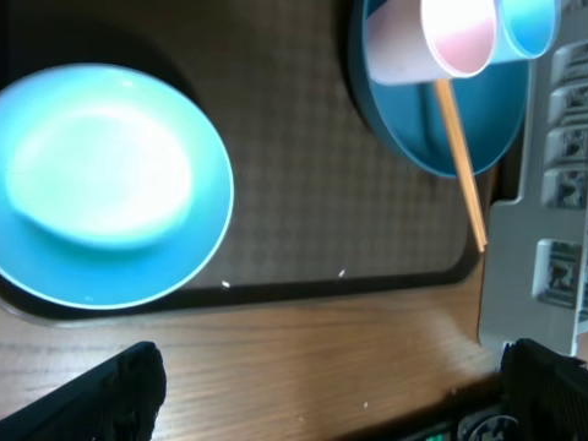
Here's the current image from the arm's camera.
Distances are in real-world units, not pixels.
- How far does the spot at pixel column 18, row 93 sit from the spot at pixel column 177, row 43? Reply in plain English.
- Straight-line distance, the spot at pixel column 177, row 43 to the spot at pixel column 18, row 93: 4.0 inches.
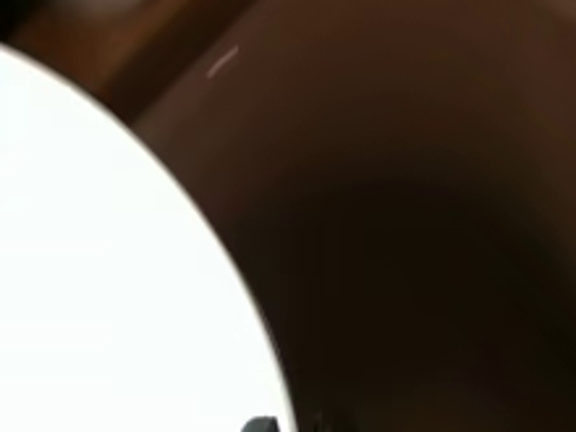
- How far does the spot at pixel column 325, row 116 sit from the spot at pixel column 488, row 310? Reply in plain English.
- Straight-line distance, the spot at pixel column 488, row 310 to the spot at pixel column 325, row 116: 2.9 inches.
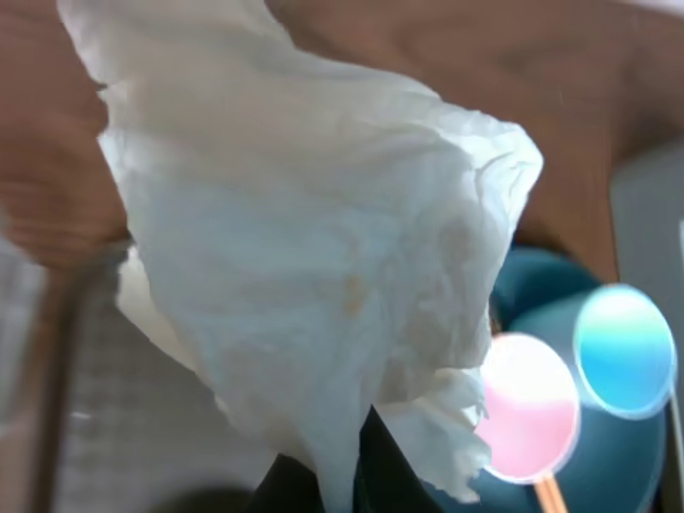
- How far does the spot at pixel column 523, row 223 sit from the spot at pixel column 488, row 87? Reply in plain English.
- Straight-line distance, the spot at pixel column 488, row 87 to the spot at pixel column 523, row 223: 4.9 inches.
